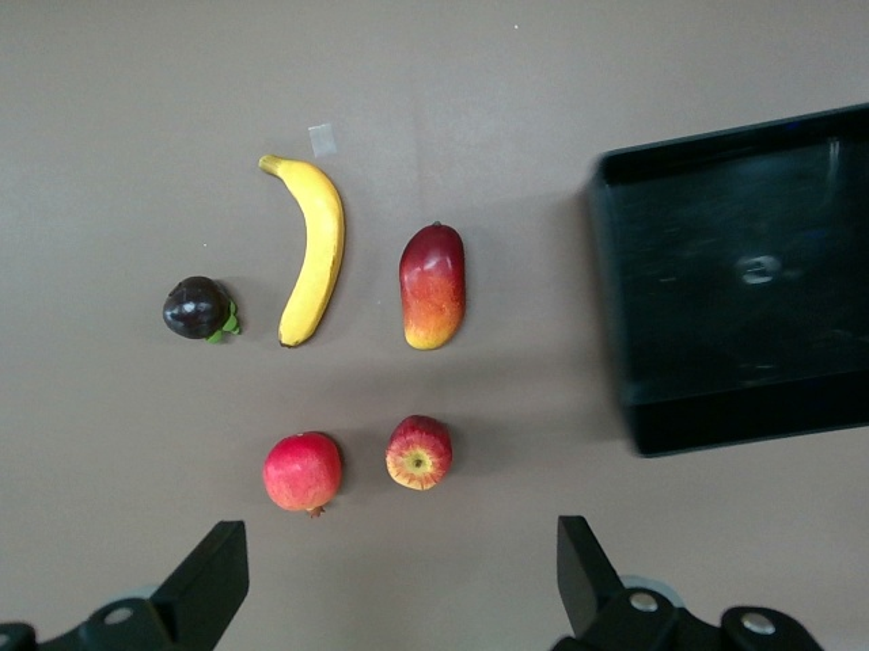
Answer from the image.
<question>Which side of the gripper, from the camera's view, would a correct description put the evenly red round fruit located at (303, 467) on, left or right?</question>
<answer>left</answer>
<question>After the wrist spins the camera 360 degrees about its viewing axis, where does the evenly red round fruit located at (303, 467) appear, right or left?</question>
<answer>left</answer>
